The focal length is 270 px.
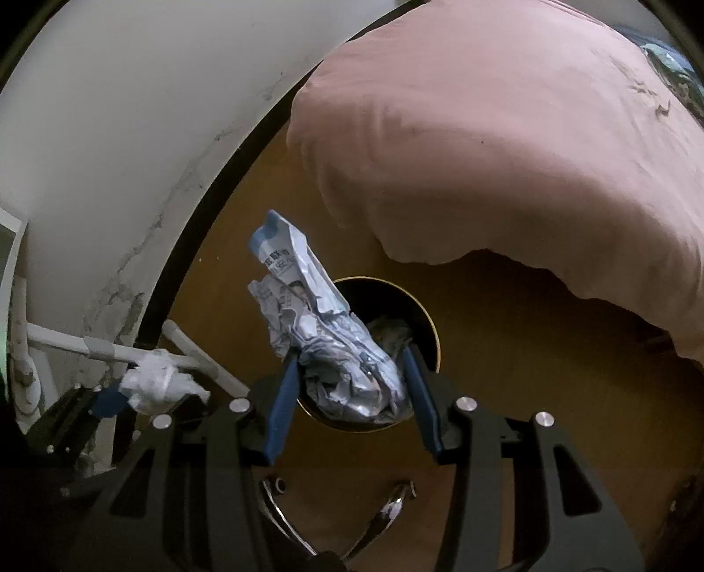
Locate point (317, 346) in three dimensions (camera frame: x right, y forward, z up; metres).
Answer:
(-0.015, 0.110, -0.025)

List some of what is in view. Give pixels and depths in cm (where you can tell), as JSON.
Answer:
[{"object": "pink bed", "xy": [506, 145], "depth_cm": 23.7}, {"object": "crumpled blue-and-white printed wrapper", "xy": [326, 335], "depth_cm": 11.4}, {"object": "white plastic wad", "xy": [154, 385]}, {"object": "wooden floor", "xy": [506, 352], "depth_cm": 55.0}, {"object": "round black bin", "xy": [423, 326]}]

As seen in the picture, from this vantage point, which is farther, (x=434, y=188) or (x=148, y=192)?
(x=148, y=192)

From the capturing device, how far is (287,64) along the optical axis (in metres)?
0.795

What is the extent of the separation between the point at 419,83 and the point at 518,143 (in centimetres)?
17.1

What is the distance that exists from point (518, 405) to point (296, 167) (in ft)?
3.163

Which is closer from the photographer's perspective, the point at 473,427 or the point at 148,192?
the point at 473,427

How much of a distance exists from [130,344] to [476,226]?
1.023 meters

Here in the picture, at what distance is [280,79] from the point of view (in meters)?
0.819

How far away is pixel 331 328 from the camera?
11.7 cm

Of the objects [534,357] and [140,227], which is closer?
[534,357]

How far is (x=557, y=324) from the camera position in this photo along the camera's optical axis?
53.1 centimetres

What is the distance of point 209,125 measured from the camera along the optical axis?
670 mm

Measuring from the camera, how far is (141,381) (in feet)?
0.398

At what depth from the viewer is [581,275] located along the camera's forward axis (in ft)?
0.999

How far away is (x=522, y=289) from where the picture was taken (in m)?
0.579

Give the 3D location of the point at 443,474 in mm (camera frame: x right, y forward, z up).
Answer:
(209, 492, -438)

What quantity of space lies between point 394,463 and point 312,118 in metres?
0.703
